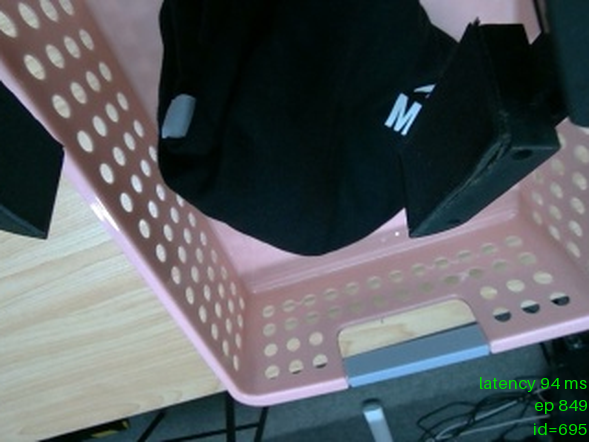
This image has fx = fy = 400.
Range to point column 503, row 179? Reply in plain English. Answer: It's 75 millimeters away.
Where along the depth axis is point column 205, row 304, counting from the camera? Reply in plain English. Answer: That's 215 millimeters.
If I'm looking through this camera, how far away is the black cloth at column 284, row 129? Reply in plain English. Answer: That's 126 millimeters.
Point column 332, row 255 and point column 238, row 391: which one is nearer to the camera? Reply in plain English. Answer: Point column 238, row 391, by the look of it.
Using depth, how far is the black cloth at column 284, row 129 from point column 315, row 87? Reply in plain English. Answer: Best guess: 17 millimeters.
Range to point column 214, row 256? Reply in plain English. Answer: 251 millimeters.
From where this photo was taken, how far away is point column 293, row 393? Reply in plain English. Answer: 237 millimeters.
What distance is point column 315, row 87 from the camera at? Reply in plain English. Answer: Around 127 millimeters.
